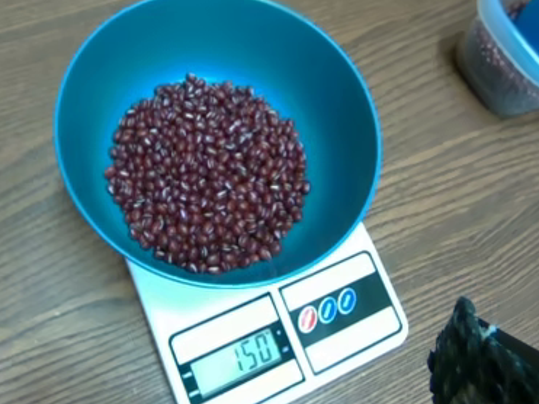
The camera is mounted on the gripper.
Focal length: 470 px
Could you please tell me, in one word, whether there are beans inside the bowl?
Yes

would the beans @ (208, 173) be more than 50 mm across
yep

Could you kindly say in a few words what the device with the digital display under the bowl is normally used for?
Weighing things

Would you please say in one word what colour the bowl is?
Blue

